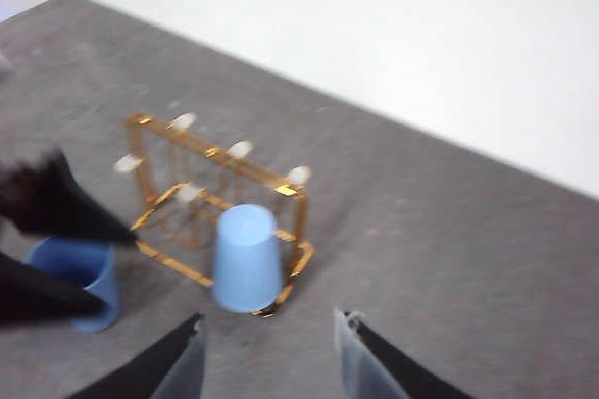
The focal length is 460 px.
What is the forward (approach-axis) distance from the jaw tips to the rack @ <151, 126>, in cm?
40.7
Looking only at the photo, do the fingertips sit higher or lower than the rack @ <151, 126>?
lower
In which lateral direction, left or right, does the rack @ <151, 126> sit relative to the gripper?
left
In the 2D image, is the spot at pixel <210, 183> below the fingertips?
no
